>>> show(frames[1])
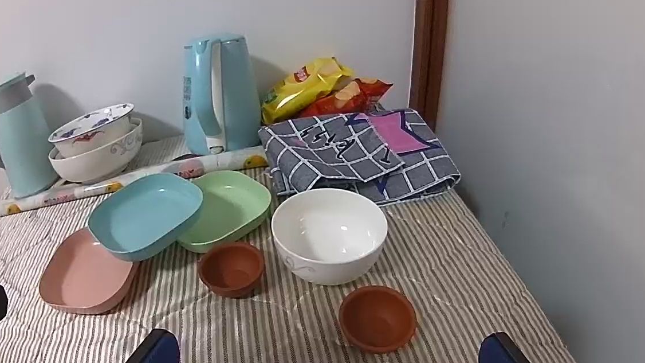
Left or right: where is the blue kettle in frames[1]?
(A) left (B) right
(A) left
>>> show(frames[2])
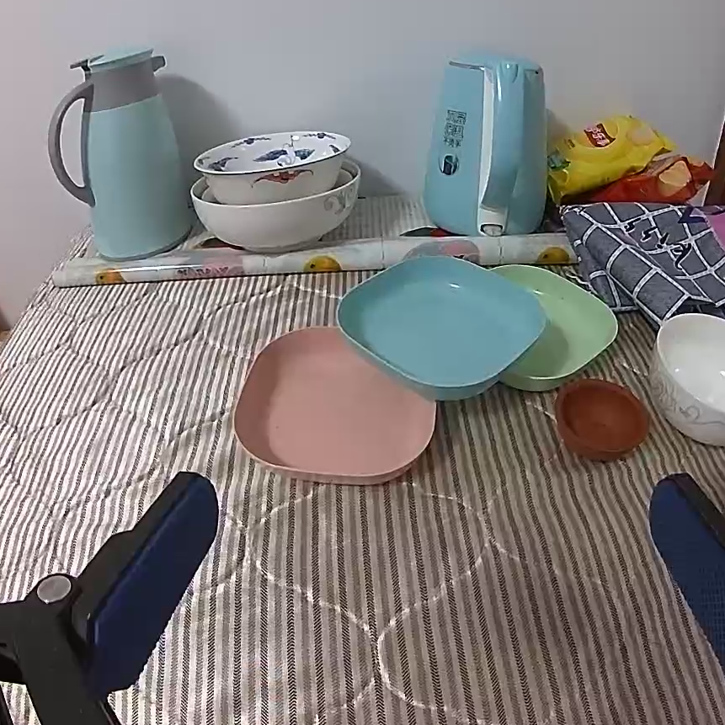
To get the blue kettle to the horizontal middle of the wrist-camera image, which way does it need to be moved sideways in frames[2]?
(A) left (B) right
(A) left
